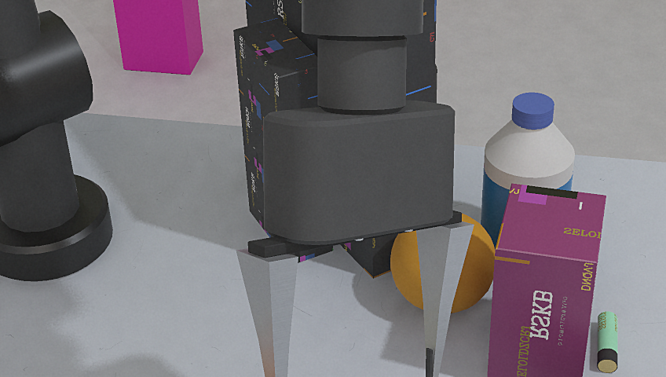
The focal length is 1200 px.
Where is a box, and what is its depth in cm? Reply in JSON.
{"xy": [544, 282], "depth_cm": 77.7}
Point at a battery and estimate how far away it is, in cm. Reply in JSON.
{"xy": [607, 342], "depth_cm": 85.3}
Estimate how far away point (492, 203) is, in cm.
90.7
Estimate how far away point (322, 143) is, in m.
0.593
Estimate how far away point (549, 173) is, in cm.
87.6
